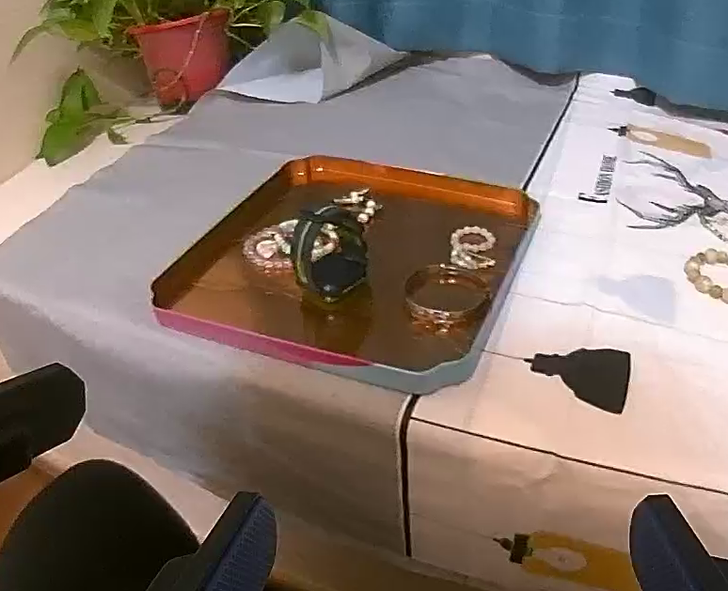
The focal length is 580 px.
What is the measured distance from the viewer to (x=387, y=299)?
0.416m

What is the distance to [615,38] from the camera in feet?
2.432

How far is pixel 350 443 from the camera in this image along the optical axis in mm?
356

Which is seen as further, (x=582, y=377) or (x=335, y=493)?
(x=335, y=493)

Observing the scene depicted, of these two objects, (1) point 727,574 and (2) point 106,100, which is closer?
(1) point 727,574

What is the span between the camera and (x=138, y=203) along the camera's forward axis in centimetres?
58.2

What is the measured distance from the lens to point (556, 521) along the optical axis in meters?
0.315

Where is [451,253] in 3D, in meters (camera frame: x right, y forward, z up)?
(0.069, 0.457, 0.034)

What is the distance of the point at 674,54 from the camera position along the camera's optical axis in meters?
0.654

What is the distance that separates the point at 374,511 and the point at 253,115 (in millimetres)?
564

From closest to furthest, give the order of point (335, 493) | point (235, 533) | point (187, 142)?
point (235, 533), point (335, 493), point (187, 142)

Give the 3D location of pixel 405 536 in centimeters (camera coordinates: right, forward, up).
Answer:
(2.8, 40.0, -17.6)

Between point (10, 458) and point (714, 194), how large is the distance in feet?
2.040

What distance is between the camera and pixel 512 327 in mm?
380

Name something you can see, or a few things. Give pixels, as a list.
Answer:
- bead bracelet (726, 277)

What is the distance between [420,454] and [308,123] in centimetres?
50.3

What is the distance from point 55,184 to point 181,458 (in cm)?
42.1

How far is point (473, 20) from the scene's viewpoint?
0.828 metres
